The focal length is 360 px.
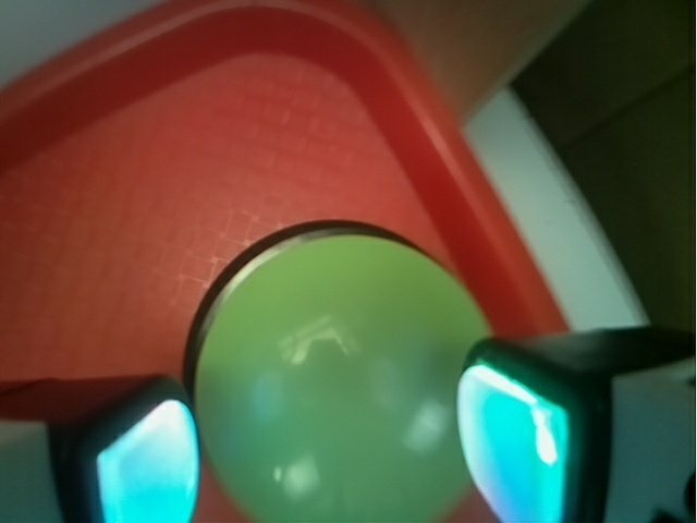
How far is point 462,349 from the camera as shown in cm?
8.6

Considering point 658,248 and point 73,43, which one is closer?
point 73,43

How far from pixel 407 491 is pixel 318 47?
13.5cm

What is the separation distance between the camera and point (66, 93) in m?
0.102

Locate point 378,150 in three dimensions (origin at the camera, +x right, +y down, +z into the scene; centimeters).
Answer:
(1.7, -4.0, 12.5)

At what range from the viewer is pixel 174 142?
0.115 meters

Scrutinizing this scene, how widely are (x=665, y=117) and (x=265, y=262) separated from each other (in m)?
0.141

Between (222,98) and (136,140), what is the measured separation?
3.1cm

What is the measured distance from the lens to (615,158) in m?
0.130

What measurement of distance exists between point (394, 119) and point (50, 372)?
13.5 cm

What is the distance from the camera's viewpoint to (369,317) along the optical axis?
3.28 inches

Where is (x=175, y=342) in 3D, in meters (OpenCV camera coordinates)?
(-0.048, 0.023, 0.109)

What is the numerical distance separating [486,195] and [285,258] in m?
0.068

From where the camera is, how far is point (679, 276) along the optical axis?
0.418 feet

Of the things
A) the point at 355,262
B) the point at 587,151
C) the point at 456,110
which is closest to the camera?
the point at 355,262

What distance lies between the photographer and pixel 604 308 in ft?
0.443

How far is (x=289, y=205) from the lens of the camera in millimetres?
118

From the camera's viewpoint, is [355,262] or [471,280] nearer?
[355,262]

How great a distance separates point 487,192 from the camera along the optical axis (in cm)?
11.1

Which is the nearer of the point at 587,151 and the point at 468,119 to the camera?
the point at 468,119

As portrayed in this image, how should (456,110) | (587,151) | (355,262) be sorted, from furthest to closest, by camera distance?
(587,151), (456,110), (355,262)

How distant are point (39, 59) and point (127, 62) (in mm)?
27

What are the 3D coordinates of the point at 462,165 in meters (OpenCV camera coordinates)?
(0.041, -0.032, 0.111)
